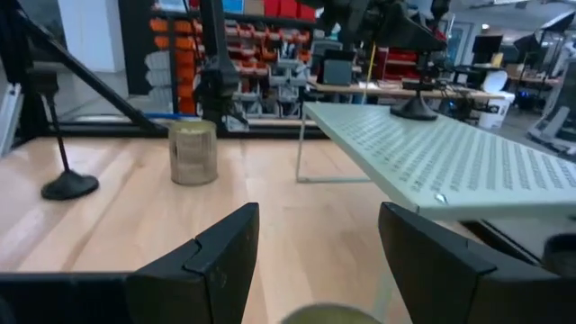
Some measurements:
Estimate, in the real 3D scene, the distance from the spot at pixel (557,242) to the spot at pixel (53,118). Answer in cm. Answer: 57.4
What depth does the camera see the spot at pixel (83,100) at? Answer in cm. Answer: 327.0
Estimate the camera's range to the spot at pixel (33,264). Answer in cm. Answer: 29.2
